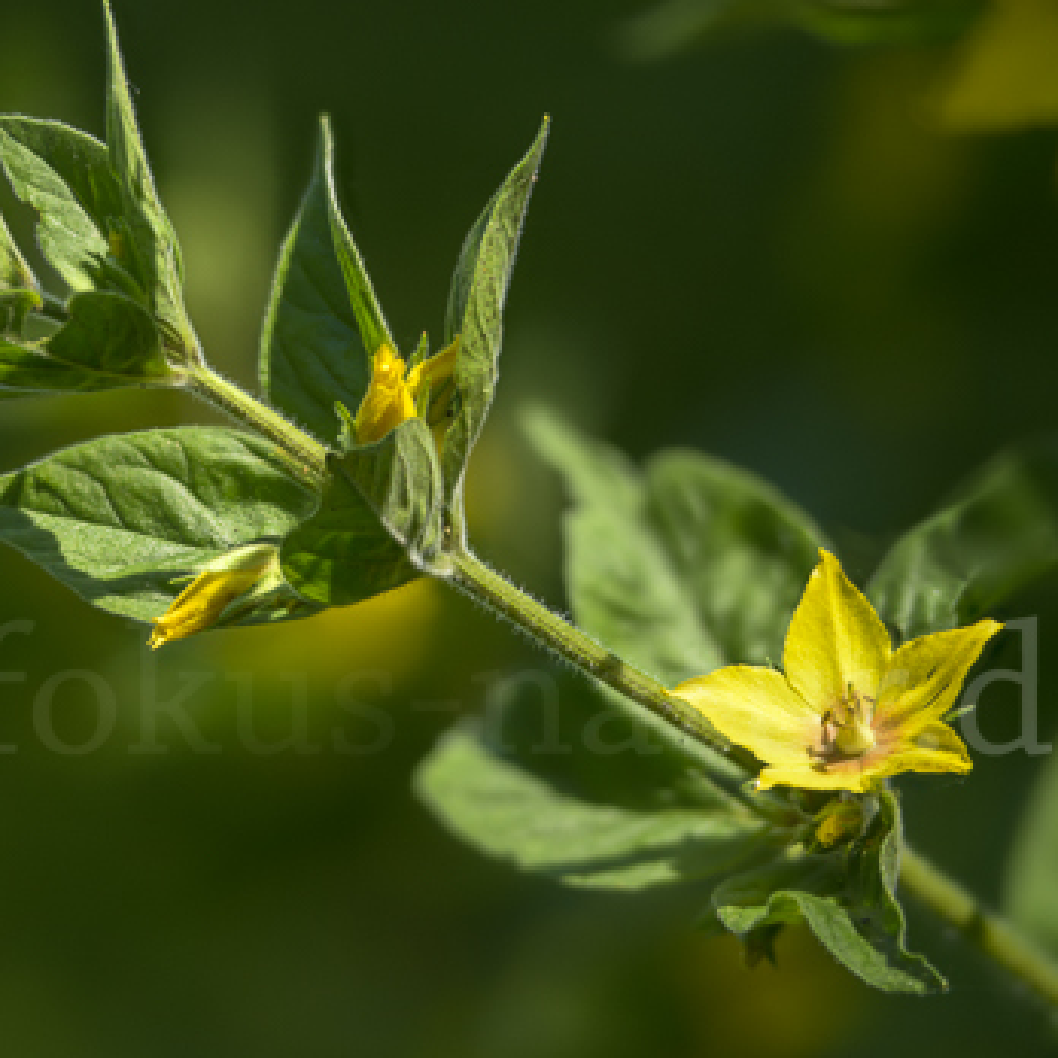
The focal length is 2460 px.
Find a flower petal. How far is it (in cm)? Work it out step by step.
Position in the image: (834, 639)
Edges: (831, 554), (834, 706)
Apparent size = sqrt((834 - 831)^2 + (706 - 554)^2) = 152 px
Actual size: about 1.6 cm
Distance = focal length * actual size / apparent size = 2460 * 1.6 / 152 = 25.9 cm
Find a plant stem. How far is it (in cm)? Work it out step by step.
Position in the image: (585, 652)
Edges: (448, 560), (758, 767)
Apparent size = sqrt((758 - 448)^2 + (767 - 560)^2) = 373 px
Actual size: about 3.8 cm
Distance = focal length * actual size / apparent size = 2460 * 3.8 / 373 = 25.1 cm
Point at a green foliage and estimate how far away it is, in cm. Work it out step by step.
Position in the image: (481, 314)
Edges: (457, 530), (545, 120)
Apparent size = sqrt((545 - 457)^2 + (530 - 120)^2) = 419 px
Actual size: about 4.2 cm
Distance = focal length * actual size / apparent size = 2460 * 4.2 / 419 = 24.7 cm
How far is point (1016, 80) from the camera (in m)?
0.349
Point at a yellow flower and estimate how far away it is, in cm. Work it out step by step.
Position in the image: (843, 694)
Edges: (679, 697), (962, 679)
Apparent size = sqrt((962 - 679)^2 + (697 - 679)^2) = 284 px
Actual size: about 2.9 cm
Distance = focal length * actual size / apparent size = 2460 * 2.9 / 284 = 25.1 cm
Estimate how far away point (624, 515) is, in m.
0.314
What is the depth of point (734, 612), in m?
0.296
